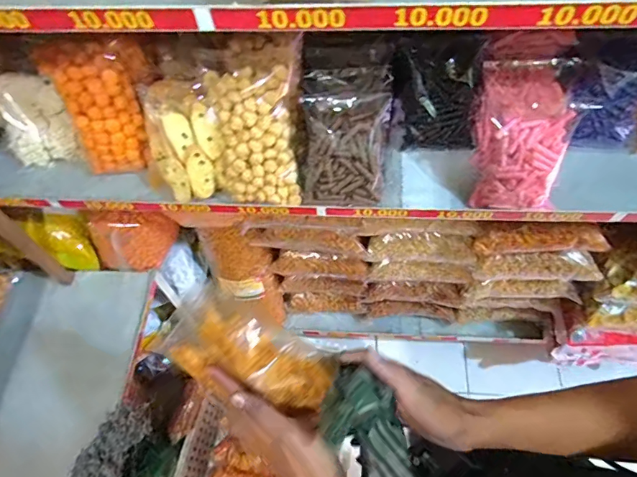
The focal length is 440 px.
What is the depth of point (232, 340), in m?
0.423
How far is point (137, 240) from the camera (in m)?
0.939
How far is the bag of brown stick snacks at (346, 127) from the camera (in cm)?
72.2
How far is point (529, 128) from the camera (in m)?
0.650
